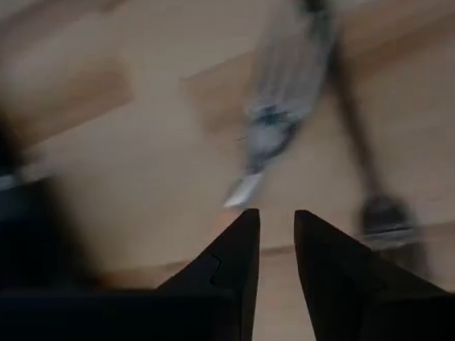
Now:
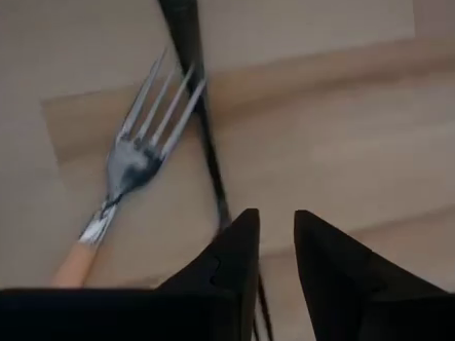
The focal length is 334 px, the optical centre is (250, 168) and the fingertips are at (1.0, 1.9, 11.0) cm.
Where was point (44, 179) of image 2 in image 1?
[194, 151]
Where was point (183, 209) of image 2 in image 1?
[326, 174]
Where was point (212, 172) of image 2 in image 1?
[352, 134]
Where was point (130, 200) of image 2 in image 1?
[272, 167]
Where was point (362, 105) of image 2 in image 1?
out of view
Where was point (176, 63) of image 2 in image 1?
[301, 12]
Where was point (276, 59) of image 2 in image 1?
out of view
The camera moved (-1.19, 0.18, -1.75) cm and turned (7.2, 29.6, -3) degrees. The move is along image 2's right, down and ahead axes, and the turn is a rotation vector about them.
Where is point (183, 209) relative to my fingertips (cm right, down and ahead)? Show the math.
In image 1: (326, 174)
Lens distortion: small
Without the rotation = (326, 174) rotated by (-7.2, -29.6, 3) degrees = (147, 217)
Shift in x = 147 - 183 = -36 px
Pixels from centre = 147 - 250 = -103 px
Depth = (focal length * move right - pixels from centre * move ahead) / shift = (334 * (-1.19) - (-103) * (-1.75)) / (-36) = (-397.46 - 180.25) / (-36) = -577.71 / (-36) = 16.0 cm
Right of the camera = (x - centre x) * depth / focal length = (183 - 250) * 16.0 / 334 = -3.2 cm
Down from the camera = (y - centre y) * depth / focal length = (209 - 168) * 16.0 / 334 = 2.0 cm
From the fingertips = (right, down, depth) - fingertips = (-3.2, 2.0, 16.0) - (1.0, 1.9, 11.0) = (-4.2, 0.1, 5.0) cm
Between the fingers? no
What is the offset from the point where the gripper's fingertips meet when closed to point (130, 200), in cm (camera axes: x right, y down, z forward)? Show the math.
In image 1: (272, 167)
Lens distortion: small
Without the rotation = (272, 167) rotated by (-7.2, -29.6, 3) degrees = (86, 209)
Shift in x = 86 - 130 = -44 px
Pixels from centre = 86 - 250 = -164 px
Depth = (focal length * move right - pixels from centre * move ahead) / shift = (334 * (-1.19) - (-164) * (-1.75)) / (-44) = (-397.46 - 287) / (-44) = -684.46 / (-44) = 15.6 cm
Right of the camera = (x - centre x) * depth / focal length = (130 - 250) * 15.6 / 334 = -5.6 cm
Down from the camera = (y - centre y) * depth / focal length = (200 - 168) * 15.6 / 334 = 1.5 cm
From the fingertips = (right, down, depth) - fingertips = (-5.6, 1.5, 15.6) - (1.0, 1.9, 11.0) = (-6.6, -0.4, 4.6) cm
Between the fingers? no
